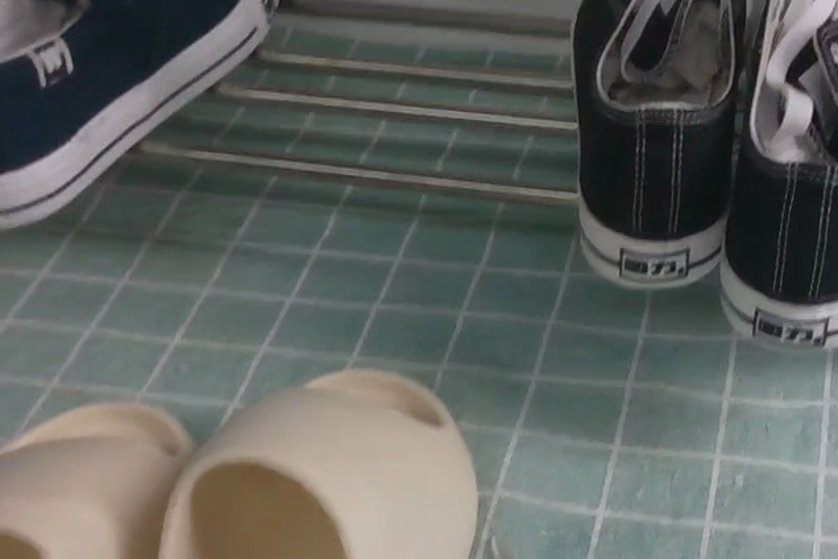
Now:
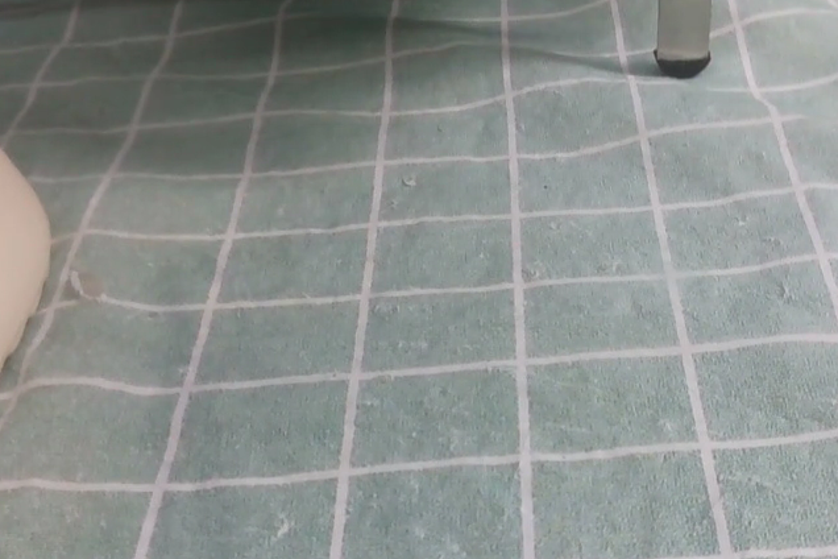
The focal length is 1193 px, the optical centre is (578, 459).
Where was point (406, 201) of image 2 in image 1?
[734, 502]
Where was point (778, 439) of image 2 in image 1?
out of view
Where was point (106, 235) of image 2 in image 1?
[514, 498]
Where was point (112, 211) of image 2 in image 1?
[519, 472]
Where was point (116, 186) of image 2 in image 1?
[522, 444]
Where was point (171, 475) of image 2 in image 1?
out of view
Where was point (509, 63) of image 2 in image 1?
[831, 368]
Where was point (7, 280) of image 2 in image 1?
[452, 558]
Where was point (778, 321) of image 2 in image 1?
out of view
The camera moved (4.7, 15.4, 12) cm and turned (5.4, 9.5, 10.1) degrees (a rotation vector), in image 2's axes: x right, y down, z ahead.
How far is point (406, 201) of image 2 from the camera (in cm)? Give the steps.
Match in image 1: (734, 502)
Lens distortion: small
Corrected for the turn = (734, 502) rotated by (-5.4, -9.5, -10.1) degrees = (552, 603)
Parallax in y = 603 − 201 = 402 px
Pixels from centre = 603 − 459 = 144 px
Depth = (focal length × move down − pixels from centre × move ahead) / parallax = (1193 × 15.4 − 144 × 12) / 402 = (18372.2 − 1728) / 402 = 16644.2 / 402 = 41.4 cm
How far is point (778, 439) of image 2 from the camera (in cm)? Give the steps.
Match in image 1: out of view, so can't triangulate
Depth ≈ 31.5 cm
